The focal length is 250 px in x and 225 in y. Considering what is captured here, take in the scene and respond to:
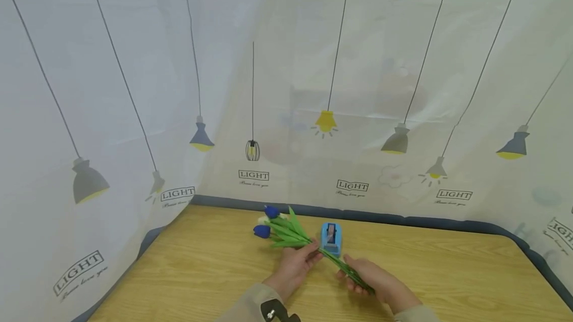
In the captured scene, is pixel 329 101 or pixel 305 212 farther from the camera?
pixel 305 212

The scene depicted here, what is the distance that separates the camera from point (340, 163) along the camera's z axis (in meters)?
0.697

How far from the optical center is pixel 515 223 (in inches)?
26.97

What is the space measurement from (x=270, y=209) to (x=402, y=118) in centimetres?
41.4

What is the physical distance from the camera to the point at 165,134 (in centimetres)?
59.0

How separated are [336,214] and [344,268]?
0.240 meters

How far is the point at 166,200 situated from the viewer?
70.1 centimetres

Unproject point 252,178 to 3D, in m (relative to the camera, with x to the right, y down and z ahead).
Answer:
(-0.102, 0.059, 0.764)

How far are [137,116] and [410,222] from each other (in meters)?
0.786

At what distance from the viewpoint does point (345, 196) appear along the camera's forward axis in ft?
2.460

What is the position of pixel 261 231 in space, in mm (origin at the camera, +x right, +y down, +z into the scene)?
(-62, 196, 637)

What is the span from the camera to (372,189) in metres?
0.719

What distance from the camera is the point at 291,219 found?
64.5cm

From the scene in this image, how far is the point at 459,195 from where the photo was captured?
27.64 inches

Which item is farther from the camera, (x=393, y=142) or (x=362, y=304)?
(x=393, y=142)

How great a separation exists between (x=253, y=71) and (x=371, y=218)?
1.906 ft

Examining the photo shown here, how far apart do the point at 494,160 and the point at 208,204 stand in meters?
0.828

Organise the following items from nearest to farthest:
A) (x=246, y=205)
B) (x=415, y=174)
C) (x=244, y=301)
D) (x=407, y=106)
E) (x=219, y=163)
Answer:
(x=244, y=301) < (x=407, y=106) < (x=415, y=174) < (x=219, y=163) < (x=246, y=205)

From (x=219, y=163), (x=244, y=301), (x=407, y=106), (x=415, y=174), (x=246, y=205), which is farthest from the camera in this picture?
(x=246, y=205)

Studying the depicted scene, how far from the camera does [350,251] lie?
65.5 centimetres

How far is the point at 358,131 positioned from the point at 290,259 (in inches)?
14.84

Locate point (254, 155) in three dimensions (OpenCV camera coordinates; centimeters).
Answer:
(-8.9, -1.6, 72.3)
